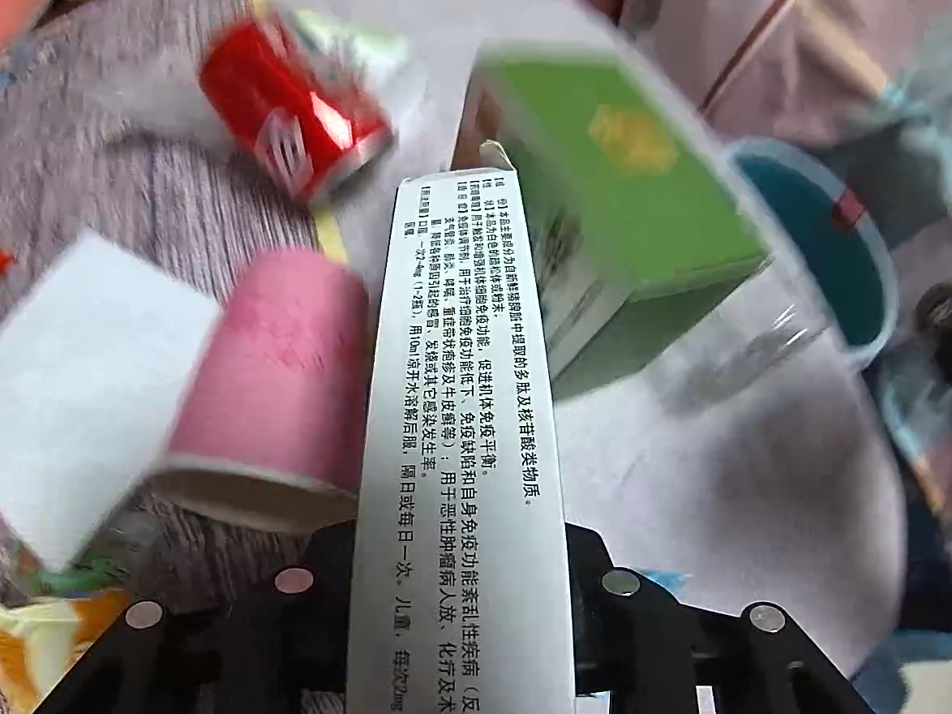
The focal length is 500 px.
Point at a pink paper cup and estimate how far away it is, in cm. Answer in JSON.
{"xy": [273, 391], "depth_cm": 13.1}
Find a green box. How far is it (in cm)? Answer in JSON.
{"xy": [622, 196], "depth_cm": 11.8}
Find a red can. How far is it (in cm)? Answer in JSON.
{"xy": [298, 115], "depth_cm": 17.8}
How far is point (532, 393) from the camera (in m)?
0.086
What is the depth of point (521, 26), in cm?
30.0
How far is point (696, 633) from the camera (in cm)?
6.7
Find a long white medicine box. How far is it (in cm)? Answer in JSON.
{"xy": [460, 488], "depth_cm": 7.9}
